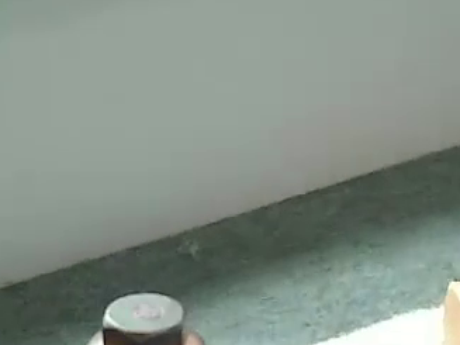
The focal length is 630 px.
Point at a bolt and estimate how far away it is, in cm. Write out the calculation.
Pixel: (142, 324)
Edge pixels: (103, 330), (182, 330)
Size in the image = 182 - 103 = 79 px
Actual size ≈ 1.4 cm
Depth = focal length · actual size / size in the image = 630 · 1.4 / 79 = 11.2 cm
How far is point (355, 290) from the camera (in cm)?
45.5
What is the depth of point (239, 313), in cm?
46.4
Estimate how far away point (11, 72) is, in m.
0.455
